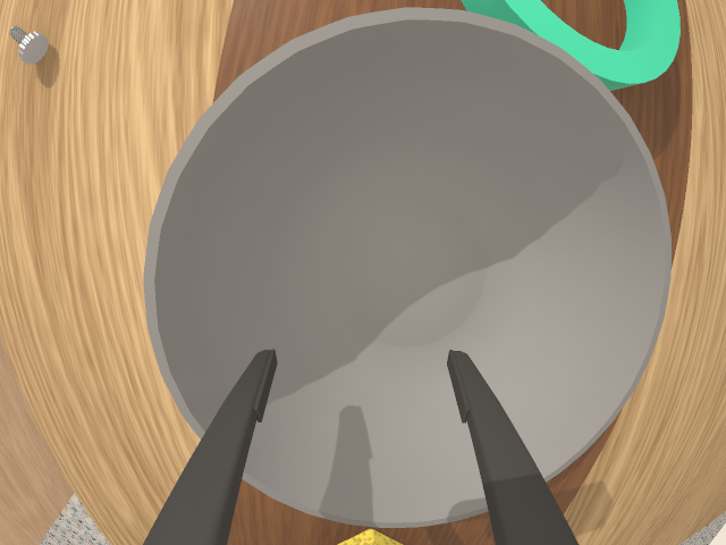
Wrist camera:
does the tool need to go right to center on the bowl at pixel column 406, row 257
yes
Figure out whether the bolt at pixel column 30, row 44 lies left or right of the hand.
Left!
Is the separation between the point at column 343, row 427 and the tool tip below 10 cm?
yes
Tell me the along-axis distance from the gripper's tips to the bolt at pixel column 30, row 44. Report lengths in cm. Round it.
Still 5 cm.
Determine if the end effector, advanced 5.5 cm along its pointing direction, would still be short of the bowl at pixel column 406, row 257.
no
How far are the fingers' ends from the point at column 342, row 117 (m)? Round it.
Roughly 0.06 m.
